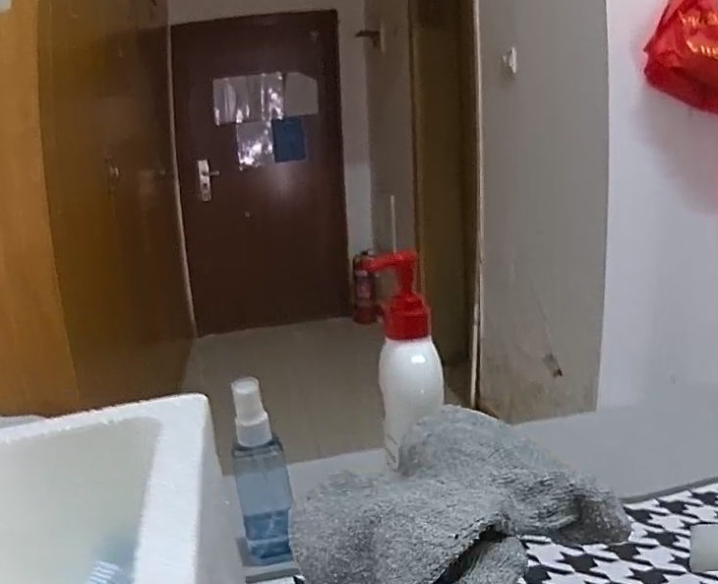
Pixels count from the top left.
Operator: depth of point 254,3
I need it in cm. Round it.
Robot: Approx. 355 centimetres.
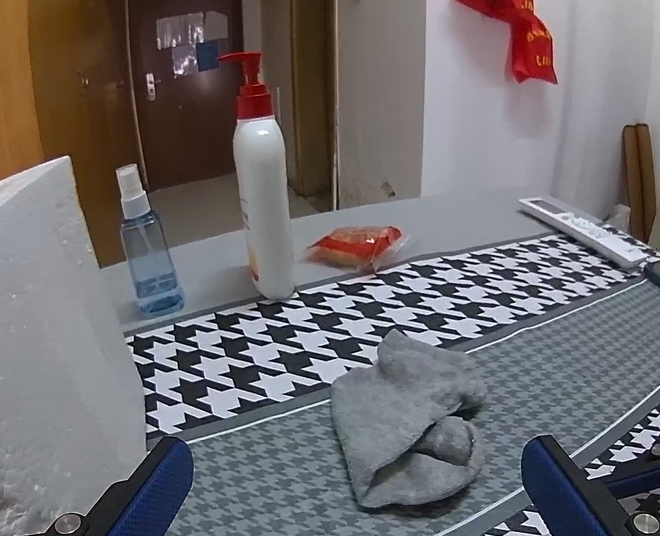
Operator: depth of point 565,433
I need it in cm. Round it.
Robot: Approx. 19 centimetres.
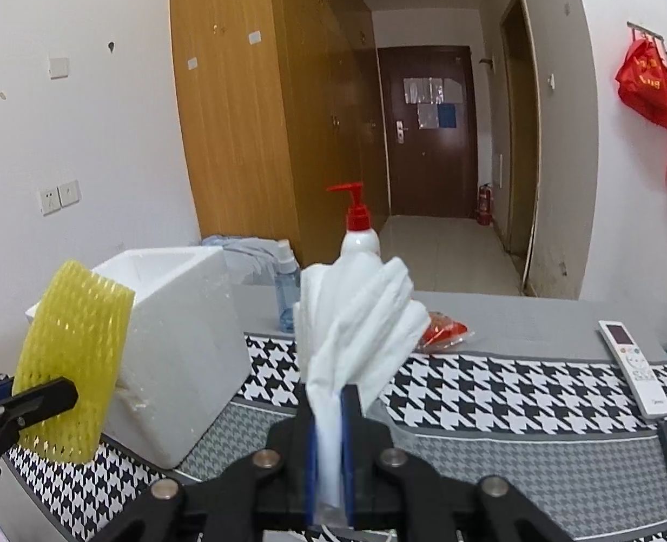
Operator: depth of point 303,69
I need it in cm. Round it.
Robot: Approx. 146 centimetres.
